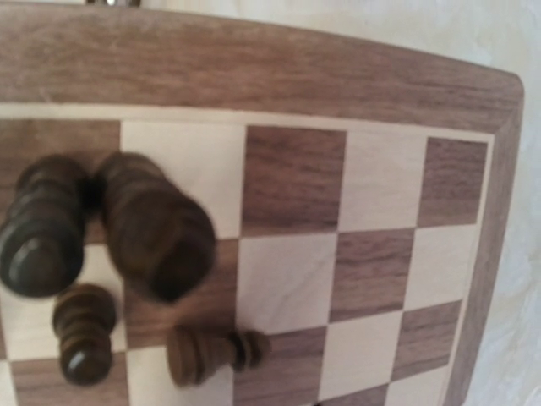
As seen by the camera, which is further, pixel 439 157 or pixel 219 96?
pixel 439 157

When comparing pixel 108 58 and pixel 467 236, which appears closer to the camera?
pixel 108 58

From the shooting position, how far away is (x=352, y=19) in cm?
13.9

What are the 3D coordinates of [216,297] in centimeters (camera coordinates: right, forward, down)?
(-1.3, 11.5, 2.5)

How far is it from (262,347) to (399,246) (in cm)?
5.6

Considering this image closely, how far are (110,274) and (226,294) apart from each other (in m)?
0.032

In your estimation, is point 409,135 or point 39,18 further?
point 409,135

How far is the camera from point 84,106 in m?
0.092

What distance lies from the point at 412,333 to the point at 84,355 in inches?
4.53

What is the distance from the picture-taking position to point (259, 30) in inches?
4.07

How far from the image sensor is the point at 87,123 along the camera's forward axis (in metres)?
0.093

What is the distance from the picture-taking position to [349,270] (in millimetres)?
131

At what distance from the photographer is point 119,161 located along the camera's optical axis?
9.0cm

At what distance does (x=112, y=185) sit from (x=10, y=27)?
0.045 metres

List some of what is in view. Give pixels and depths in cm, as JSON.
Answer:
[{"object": "board", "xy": [363, 85], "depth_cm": 11.9}]

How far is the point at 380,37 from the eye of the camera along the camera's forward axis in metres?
0.145

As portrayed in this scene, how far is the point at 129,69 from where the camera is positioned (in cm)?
9.4

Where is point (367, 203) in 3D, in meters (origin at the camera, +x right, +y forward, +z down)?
(0.030, 0.128, 0.000)
